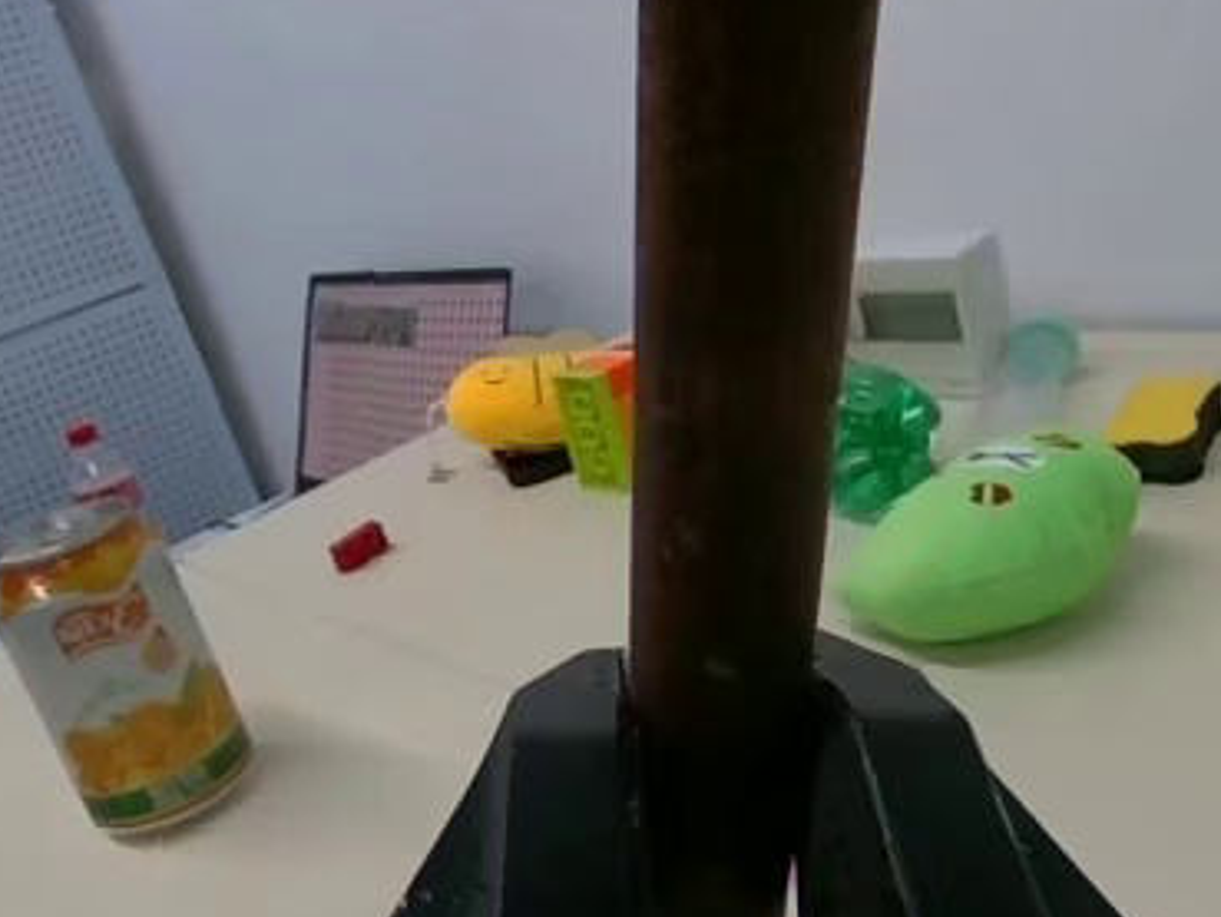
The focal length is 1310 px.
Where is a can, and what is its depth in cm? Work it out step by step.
Pixel: (90, 604)
Edge pixels: (51, 515), (183, 819)
Size in pixels = √((183 − 51)² + (819 − 515)²) = 331 px
Real size ≈ 11.8 cm
Depth = focal length × real size / size in pixels = 1310 × 11.8 / 331 = 46.7 cm
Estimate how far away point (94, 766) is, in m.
0.463
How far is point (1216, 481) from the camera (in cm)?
48.4
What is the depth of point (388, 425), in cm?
108.4
